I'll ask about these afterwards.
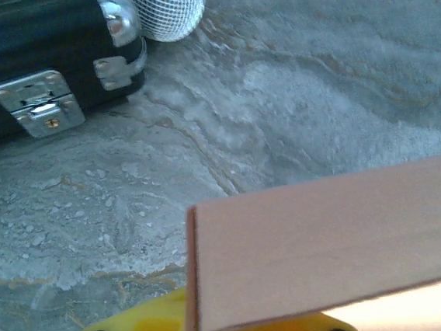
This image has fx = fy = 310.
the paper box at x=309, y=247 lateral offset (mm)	20 right
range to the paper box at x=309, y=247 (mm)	67
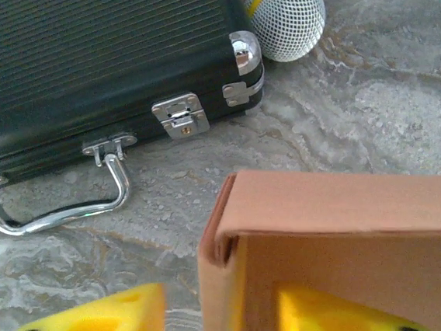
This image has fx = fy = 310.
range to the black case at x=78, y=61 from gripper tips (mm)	152
